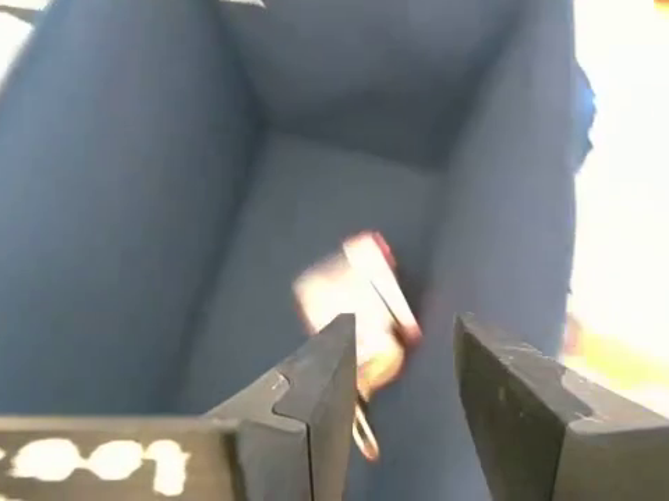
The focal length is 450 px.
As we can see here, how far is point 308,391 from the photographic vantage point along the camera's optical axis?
67 mm

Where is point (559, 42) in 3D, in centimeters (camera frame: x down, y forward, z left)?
(-10.0, 21.0, -10.8)

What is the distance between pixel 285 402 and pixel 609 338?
41.8cm

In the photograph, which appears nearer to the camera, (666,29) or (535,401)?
(535,401)

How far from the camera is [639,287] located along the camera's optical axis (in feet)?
1.30

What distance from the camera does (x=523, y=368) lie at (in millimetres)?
73

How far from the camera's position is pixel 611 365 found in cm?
38.2

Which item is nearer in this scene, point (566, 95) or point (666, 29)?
point (566, 95)

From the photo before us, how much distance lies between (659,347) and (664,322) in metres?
0.02

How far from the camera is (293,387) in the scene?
0.07 metres

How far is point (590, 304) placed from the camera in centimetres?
40.0

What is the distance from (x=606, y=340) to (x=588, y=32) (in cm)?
33.6

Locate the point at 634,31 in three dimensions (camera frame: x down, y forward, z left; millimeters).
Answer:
(-239, 466, -326)

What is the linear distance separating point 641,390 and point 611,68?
330 millimetres

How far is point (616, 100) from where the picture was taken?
17.71 inches

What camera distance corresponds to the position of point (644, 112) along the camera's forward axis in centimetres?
43.9

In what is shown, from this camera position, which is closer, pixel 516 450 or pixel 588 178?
pixel 516 450
